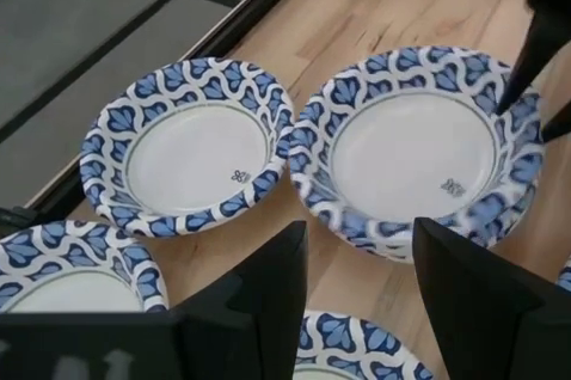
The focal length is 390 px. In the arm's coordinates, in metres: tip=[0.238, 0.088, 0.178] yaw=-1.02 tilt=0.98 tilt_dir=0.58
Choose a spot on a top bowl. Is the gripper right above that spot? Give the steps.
Top bowl: pixel (188, 141)
Spot straight below the gripper: (352, 353)
Offset right in the image ≈ -0.149 m
Offset up in the image ≈ 0.193 m
Image right, in the arm's axes = (cos(yaw), sin(yaw)) = (cos(-1.02), sin(-1.02)) = (0.523, -0.852)
Image up, in the arm's axes = (-sin(yaw), cos(yaw)) = (0.852, 0.523)
Move = offset right × image right + offset up × image up = -0.149 × (0.523, -0.852) + 0.193 × (0.852, 0.523) = (0.087, 0.228) m
Goal = tip + move = (0.238, 0.088) + (0.087, 0.228) = (0.325, 0.316) m
Distance to move = √(0.087² + 0.228²) = 0.244 m
Lined up (within 0.02 m)? 0.244 ≥ 0.02, so no
